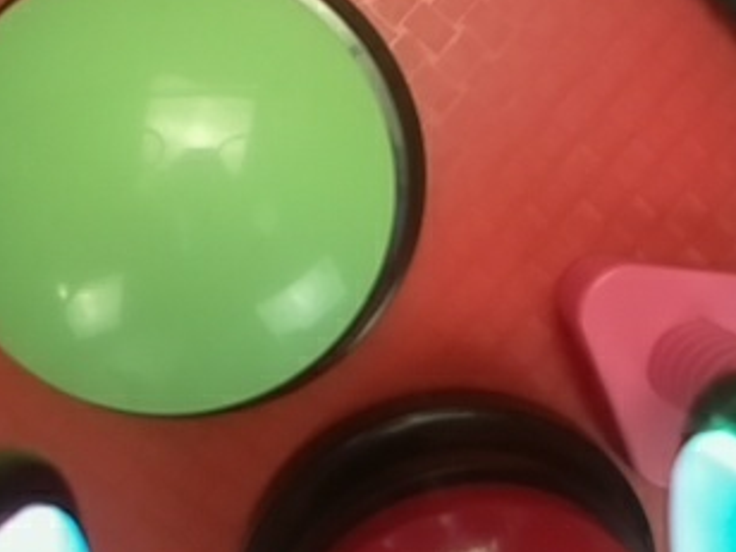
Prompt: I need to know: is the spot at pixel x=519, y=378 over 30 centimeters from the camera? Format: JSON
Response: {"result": false}

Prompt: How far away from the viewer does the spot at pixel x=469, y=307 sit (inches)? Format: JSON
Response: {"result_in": 6.3}

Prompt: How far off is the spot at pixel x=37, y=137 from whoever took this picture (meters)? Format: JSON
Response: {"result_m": 0.115}

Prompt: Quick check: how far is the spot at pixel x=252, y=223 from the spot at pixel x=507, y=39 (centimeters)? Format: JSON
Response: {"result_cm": 6.6}

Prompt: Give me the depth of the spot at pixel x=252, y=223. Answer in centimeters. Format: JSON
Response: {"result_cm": 12.0}

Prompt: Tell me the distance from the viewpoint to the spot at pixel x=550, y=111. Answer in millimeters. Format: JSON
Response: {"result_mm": 153}

